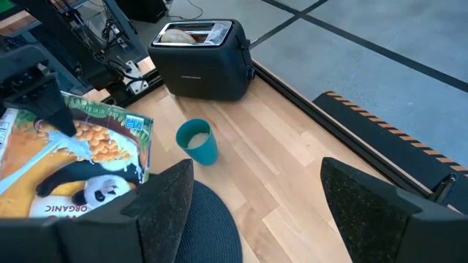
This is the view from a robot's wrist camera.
Operator: Estimate where the toaster is relative to the camera in 3D, returning x, y, z in mm with axes x right, y down, z forward.
Robot: (-73, -167, 552)
